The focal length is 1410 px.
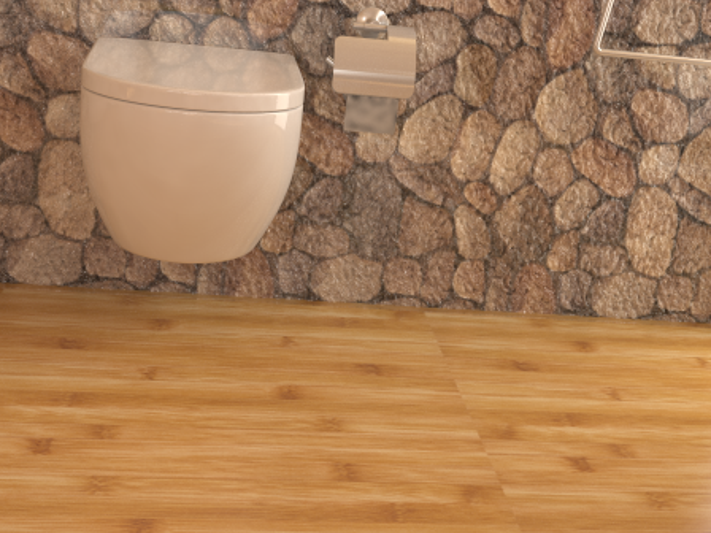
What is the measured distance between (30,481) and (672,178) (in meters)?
1.49

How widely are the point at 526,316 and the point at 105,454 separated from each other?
3.64 feet

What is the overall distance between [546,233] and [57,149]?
3.24 ft

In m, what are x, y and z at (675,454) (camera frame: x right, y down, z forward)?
(0.53, 0.32, 2.32)

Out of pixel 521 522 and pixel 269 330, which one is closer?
pixel 521 522

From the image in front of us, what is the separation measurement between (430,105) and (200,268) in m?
0.56

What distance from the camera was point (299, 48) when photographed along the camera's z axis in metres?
2.75

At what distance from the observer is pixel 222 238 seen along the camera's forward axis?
246 centimetres

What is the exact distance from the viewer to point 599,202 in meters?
2.90

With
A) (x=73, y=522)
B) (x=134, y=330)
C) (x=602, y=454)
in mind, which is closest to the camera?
(x=73, y=522)

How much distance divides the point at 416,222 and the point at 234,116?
0.70 metres

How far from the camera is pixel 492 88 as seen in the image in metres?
2.81

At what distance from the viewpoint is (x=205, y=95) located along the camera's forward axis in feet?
7.39

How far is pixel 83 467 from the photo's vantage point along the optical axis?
6.86 feet

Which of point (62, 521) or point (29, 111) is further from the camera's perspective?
point (29, 111)

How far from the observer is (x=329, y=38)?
2753 mm

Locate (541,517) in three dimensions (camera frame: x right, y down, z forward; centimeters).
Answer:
(27, 37, 205)

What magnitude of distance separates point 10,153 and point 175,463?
0.90 meters

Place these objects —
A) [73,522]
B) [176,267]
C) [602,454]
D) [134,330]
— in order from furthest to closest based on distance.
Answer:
[176,267]
[134,330]
[602,454]
[73,522]

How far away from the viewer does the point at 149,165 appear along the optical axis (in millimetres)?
2313

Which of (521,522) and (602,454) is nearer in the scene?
(521,522)

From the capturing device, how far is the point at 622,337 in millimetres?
2896

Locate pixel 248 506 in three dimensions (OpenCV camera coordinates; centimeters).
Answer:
(-15, 34, 201)
